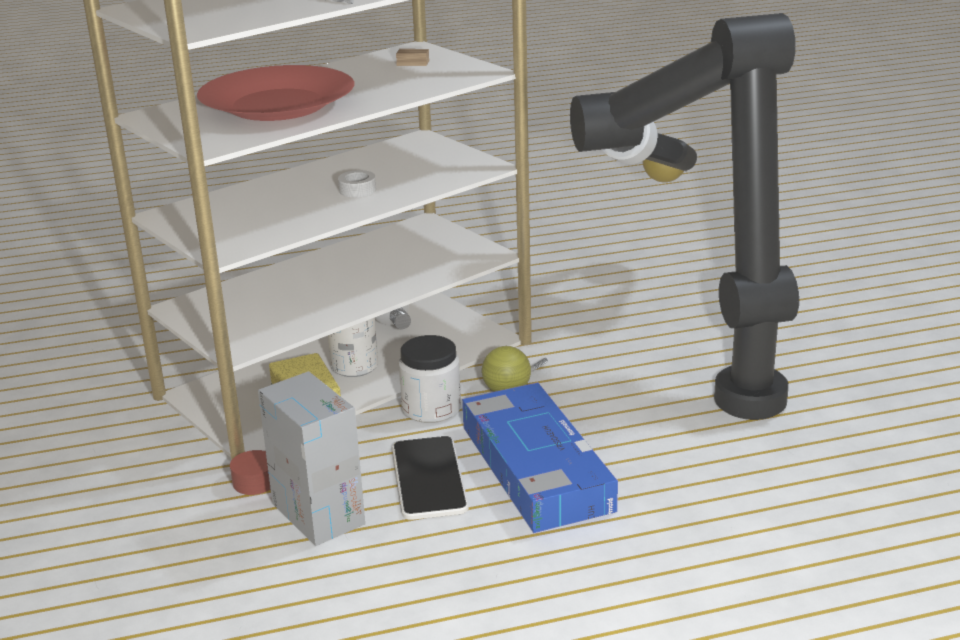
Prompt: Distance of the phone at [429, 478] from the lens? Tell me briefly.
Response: The phone at [429, 478] has a depth from the camera of 1.56 m.

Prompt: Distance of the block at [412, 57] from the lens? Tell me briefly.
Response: The block at [412, 57] has a depth from the camera of 1.72 m.

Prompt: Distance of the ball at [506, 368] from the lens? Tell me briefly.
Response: The ball at [506, 368] has a depth from the camera of 1.70 m.

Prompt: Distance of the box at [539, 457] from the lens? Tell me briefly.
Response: The box at [539, 457] has a depth from the camera of 1.53 m.

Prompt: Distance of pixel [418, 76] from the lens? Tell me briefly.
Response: Pixel [418, 76] has a depth from the camera of 1.69 m.

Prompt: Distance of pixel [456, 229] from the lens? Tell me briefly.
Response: Pixel [456, 229] has a depth from the camera of 1.90 m.

